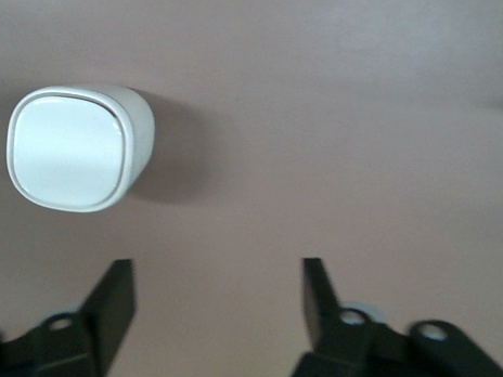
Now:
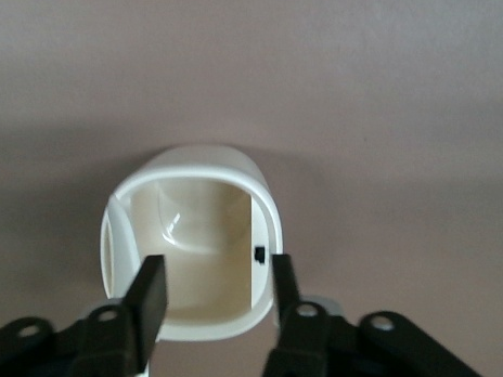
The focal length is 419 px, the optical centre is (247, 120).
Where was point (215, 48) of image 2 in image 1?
[131, 12]
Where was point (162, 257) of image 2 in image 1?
on the gripper
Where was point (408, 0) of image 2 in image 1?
out of view
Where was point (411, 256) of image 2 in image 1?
[265, 197]
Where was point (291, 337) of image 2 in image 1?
on the gripper
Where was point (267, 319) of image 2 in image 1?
[148, 229]
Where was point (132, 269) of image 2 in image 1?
[28, 154]
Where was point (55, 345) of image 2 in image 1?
on the gripper
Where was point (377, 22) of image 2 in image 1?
[257, 9]
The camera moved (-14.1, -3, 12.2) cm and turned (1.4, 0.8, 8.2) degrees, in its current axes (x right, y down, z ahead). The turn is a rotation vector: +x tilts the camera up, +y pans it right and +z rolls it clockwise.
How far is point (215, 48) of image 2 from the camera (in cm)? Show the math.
Same point in image 1: (131, 12)
Lens distortion: small
Corrected for the turn = (131, 12) rotated by (-1.4, -0.8, -8.2) degrees = (112, 40)
Parallax in x = 112 - 215 = -103 px
Pixels from centre = 112 - 247 = -135 px
Depth = (focal length × move right - pixels from centre × move ahead) / parallax = (419 × (-14.1) - (-135) × 12.2) / (-103) = (-5907.9 - (-1647)) / (-103) = -4260.9 / (-103) = 41.4 cm
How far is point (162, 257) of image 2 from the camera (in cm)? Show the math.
Same point in image 1: it moves with the camera, so can't triangulate
Depth by eye ≈ 14.1 cm
